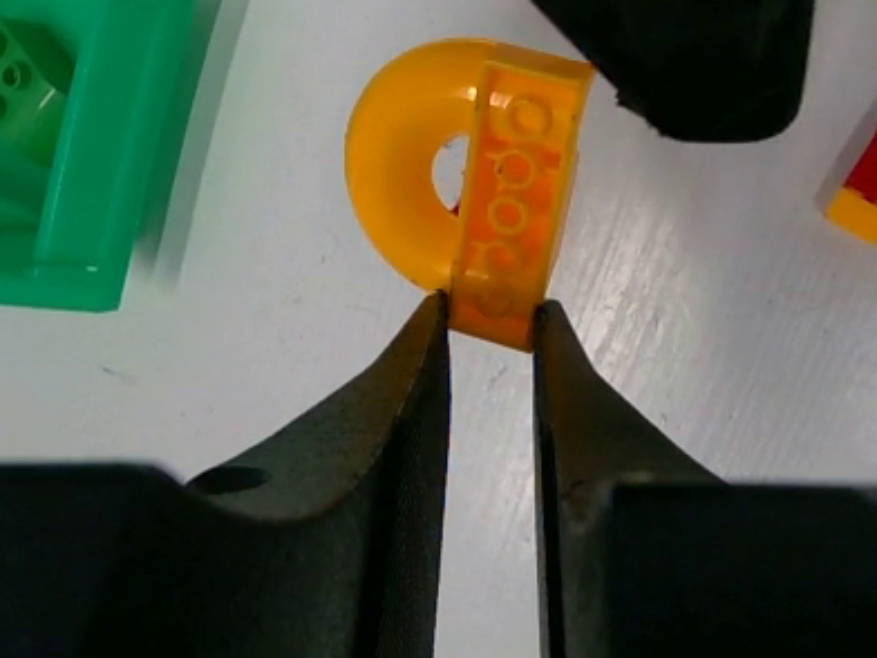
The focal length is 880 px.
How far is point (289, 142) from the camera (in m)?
0.31
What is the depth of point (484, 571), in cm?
29.0
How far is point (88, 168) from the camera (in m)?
0.28
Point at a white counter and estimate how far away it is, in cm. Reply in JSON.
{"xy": [712, 408], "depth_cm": 26.5}
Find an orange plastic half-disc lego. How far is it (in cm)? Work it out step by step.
Position in the image: (468, 193)
Edge pixels: (429, 287), (488, 41)
Span in the image = √((488 − 429)² + (287 − 41)²) = 253 px
Real span ≈ 4.3 cm
Depth = focal length × real span ÷ span in the image = 880 × 4.3 ÷ 253 = 15.0 cm
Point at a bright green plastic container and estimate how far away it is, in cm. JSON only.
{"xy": [21, 274], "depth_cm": 27.8}
